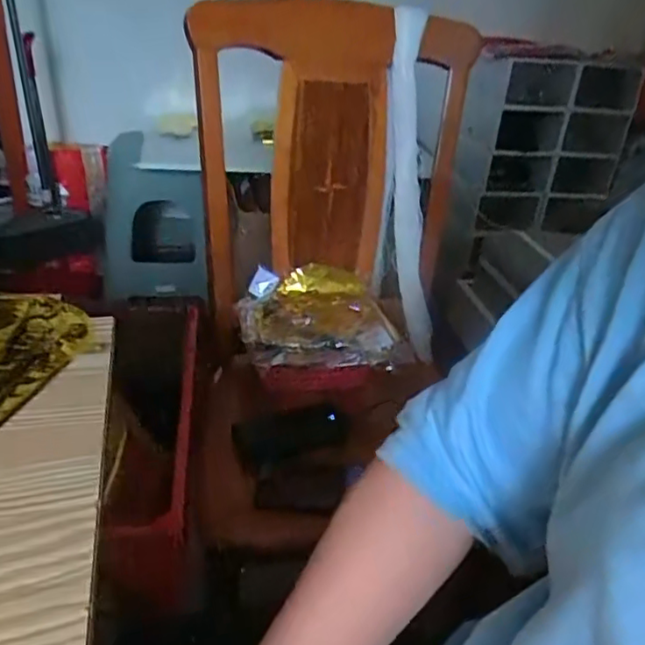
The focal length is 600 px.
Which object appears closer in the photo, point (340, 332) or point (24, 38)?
point (340, 332)

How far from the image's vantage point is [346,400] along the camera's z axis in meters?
0.889

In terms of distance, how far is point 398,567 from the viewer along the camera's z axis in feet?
1.206

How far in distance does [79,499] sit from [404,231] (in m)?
0.909

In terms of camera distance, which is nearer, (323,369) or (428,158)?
(323,369)

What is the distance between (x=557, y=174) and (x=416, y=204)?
5.120 feet

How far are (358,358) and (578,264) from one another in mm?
636

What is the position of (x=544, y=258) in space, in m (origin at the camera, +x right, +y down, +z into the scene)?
(0.893, -0.255, 2.425)

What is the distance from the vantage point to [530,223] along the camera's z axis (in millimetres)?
2424

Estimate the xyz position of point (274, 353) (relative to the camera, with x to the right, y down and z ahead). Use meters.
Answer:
(-0.069, 0.045, 0.873)

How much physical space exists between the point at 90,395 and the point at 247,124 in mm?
1792

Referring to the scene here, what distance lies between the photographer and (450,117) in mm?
1156

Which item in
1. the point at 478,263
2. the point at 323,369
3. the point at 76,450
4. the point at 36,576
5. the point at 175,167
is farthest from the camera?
the point at 478,263

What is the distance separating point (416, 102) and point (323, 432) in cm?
61.6

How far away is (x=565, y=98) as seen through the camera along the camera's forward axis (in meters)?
2.362

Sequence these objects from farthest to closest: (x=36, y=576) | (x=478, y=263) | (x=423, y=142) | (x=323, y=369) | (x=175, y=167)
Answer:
1. (x=478, y=263)
2. (x=175, y=167)
3. (x=423, y=142)
4. (x=323, y=369)
5. (x=36, y=576)

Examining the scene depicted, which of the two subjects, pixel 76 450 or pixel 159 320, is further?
pixel 159 320

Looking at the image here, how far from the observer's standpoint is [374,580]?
1.186 feet

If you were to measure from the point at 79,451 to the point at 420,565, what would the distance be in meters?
0.215

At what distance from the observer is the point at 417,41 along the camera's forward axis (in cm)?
104.7

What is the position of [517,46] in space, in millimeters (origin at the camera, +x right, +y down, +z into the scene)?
(651, -923, 2013)

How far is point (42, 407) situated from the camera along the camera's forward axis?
1.226ft

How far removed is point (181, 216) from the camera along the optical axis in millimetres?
2112
